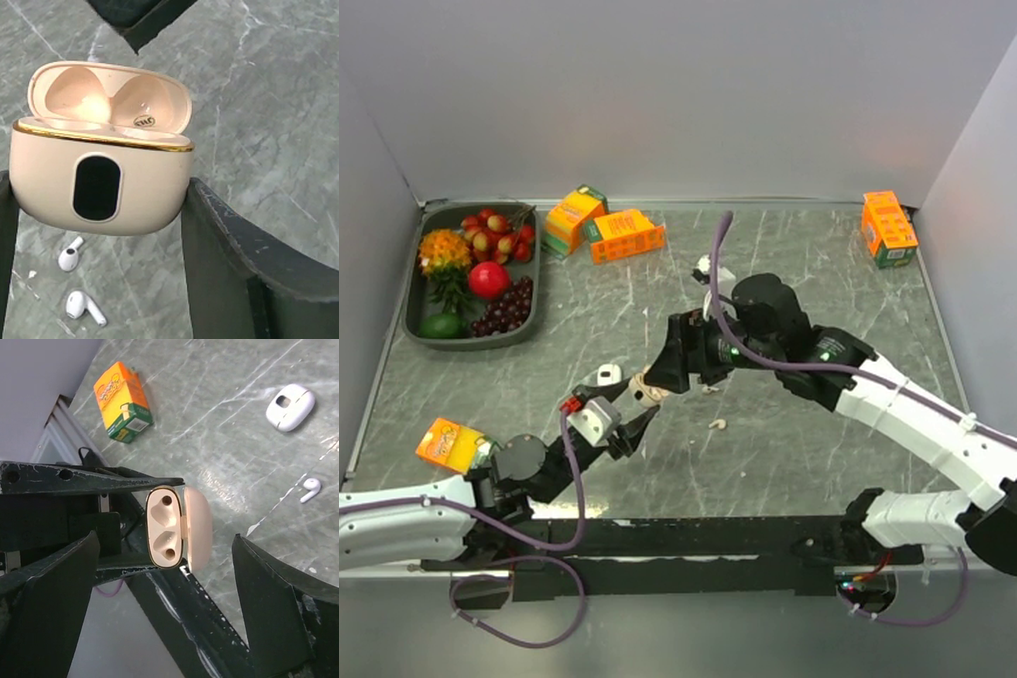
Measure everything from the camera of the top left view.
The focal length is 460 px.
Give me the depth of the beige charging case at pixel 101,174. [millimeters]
126 millimeters from the camera.
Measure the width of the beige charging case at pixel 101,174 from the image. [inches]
2.0 inches or so.
